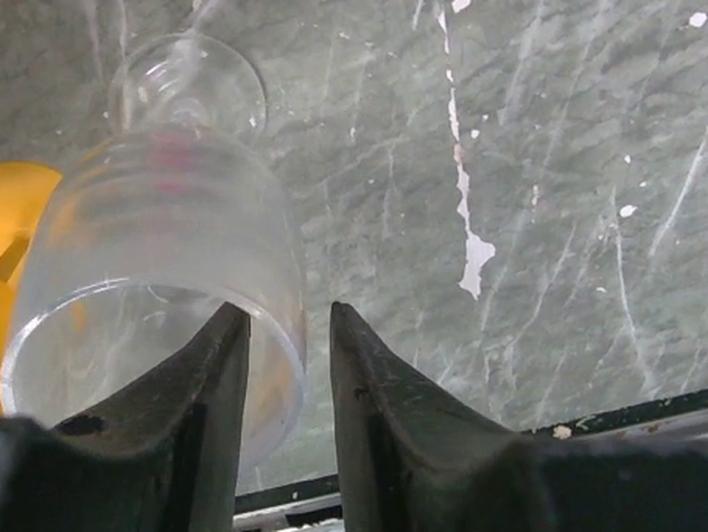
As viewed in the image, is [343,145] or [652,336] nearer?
[343,145]

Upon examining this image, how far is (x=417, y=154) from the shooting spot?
0.961ft

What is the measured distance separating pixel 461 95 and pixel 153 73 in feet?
0.458

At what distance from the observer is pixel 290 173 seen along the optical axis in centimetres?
28.6

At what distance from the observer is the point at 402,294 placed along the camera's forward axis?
1.074 feet

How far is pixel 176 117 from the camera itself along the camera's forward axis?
26.5 cm

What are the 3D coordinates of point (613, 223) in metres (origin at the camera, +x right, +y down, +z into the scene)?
(0.134, -0.023, 0.328)

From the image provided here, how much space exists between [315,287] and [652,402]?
232mm

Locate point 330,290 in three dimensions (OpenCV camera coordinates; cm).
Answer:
(-1.3, 1.2, 31.9)

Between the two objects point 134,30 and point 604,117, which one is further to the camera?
point 604,117

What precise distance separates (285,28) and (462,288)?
16.2 centimetres

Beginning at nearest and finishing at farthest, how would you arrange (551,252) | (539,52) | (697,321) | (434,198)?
(539,52)
(434,198)
(551,252)
(697,321)

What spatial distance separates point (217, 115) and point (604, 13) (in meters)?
0.179

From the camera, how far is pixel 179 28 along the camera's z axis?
24.8 centimetres

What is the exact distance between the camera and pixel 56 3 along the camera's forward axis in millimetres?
235

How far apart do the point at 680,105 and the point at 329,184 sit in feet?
0.570

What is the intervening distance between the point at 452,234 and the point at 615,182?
0.281 feet

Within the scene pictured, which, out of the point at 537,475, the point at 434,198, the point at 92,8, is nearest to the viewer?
the point at 537,475

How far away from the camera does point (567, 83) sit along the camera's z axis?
0.947 feet

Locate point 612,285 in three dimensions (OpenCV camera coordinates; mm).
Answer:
(140, 10, 346)

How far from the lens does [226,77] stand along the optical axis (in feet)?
0.856

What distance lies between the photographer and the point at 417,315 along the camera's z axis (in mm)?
335

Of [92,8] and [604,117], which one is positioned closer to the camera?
[92,8]
